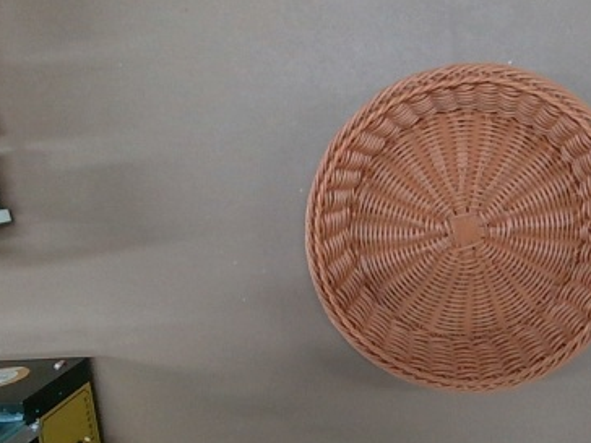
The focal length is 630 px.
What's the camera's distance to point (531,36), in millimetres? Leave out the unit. 561
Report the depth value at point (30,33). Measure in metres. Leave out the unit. 0.649
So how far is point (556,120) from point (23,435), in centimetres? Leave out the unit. 53.5
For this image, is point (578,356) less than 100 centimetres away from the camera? Yep
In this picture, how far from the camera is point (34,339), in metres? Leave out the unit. 0.695
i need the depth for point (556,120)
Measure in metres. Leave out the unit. 0.528
